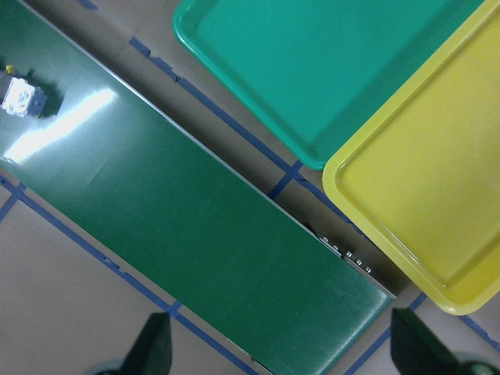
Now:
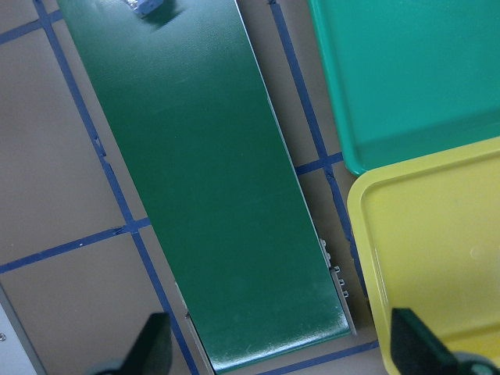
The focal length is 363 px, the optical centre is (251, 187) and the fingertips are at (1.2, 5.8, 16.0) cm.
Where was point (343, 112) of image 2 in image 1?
[279, 128]
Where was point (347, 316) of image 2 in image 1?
[380, 287]
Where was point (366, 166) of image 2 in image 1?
[322, 158]
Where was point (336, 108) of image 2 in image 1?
[272, 129]
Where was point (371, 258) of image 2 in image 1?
[375, 229]
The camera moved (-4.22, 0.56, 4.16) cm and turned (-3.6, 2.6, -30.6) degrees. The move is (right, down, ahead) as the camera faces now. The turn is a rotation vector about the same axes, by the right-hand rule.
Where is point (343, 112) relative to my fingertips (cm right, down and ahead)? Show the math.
Match in image 1: (279, 128)
Lens distortion: small
Without the rotation = (279, 128) rotated by (3.6, -2.6, 30.6) degrees = (296, 124)
Parallax in x = 296 − 343 = -47 px
Pixels from centre = 296 − 251 = 45 px
Depth = (focal length × move right − pixels from centre × move ahead) ÷ parallax = (363 × (-4.22) − 45 × 4.16) ÷ (-47) = (-1531.86 − 187.2) ÷ (-47) = -1719.06 ÷ (-47) = 36.6 cm
Right of the camera = (x − centre x) × depth ÷ focal length = (343 − 251) × 36.6 ÷ 363 = 9.3 cm
Down from the camera = (y − centre y) × depth ÷ focal length = (112 − 187) × 36.6 ÷ 363 = -7.6 cm
From the fingertips = (right, down, depth) − fingertips = (9.3, -7.6, 36.6) − (1.2, 5.8, 16.0) = (8.1, -13.4, 20.6) cm
Between the fingers? no
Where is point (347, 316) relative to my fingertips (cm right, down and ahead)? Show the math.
Match in image 1: (380, 287)
Lens distortion: small
Without the rotation = (380, 287) rotated by (3.6, -2.6, 30.6) degrees = (300, 308)
Parallax in x = 300 − 347 = -47 px
Pixels from centre = 300 − 251 = 49 px
Depth = (focal length × move right − pixels from centre × move ahead) ÷ parallax = (363 × (-4.22) − 49 × 4.16) ÷ (-47) = (-1531.86 − 203.84) ÷ (-47) = -1735.7 ÷ (-47) = 36.9 cm
Right of the camera = (x − centre x) × depth ÷ focal length = (347 − 251) × 36.9 ÷ 363 = 9.8 cm
Down from the camera = (y − centre y) × depth ÷ focal length = (316 − 187) × 36.9 ÷ 363 = 13.1 cm
From the fingertips = (right, down, depth) − fingertips = (9.8, 13.1, 36.9) − (1.2, 5.8, 16.0) = (8.6, 7.3, 20.9) cm
Between the fingers? no
